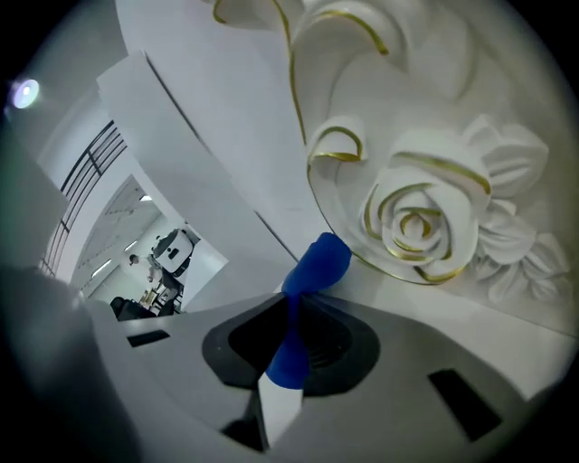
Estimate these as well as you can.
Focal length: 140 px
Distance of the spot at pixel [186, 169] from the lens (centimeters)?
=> 43.7 cm
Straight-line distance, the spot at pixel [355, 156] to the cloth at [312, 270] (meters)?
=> 0.090 m
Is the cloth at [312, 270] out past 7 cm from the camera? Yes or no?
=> yes
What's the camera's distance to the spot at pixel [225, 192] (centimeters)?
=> 53.8 cm
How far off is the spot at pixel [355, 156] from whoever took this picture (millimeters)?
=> 69 mm
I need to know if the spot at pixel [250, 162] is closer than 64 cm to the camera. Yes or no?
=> yes
